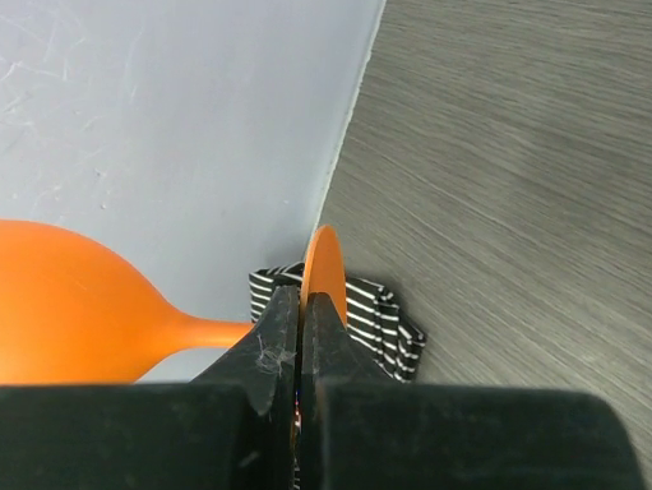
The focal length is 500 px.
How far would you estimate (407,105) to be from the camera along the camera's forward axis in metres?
0.34

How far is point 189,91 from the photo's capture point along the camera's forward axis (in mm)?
367

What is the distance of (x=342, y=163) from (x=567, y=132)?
0.579 feet

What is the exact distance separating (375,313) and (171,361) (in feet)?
0.82

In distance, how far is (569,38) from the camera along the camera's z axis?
248 mm

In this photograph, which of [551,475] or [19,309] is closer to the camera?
[551,475]

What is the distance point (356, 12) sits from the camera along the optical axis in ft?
1.28

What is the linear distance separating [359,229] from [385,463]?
1.130 feet

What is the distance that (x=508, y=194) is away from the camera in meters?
0.28

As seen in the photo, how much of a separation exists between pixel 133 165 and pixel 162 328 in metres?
0.24

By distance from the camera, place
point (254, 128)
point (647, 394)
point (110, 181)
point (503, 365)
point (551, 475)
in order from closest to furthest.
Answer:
point (551, 475)
point (647, 394)
point (503, 365)
point (110, 181)
point (254, 128)

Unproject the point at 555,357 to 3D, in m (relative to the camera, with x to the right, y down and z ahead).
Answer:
(0.116, 0.057, 0.256)

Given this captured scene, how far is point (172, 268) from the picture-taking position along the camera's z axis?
43.5cm

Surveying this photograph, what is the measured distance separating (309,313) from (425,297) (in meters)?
0.21

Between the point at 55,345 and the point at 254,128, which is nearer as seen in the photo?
the point at 55,345

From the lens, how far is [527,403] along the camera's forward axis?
3.5cm

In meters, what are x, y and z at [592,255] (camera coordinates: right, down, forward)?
(0.126, 0.005, 0.241)

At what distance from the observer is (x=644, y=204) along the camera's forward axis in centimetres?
22.3

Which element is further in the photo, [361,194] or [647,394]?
[361,194]

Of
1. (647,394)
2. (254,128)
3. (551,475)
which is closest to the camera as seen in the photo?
(551,475)

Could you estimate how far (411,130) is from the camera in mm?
332

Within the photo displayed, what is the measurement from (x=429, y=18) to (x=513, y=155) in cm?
11.2

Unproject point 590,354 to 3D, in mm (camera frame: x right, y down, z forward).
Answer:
(126, 52, 243)
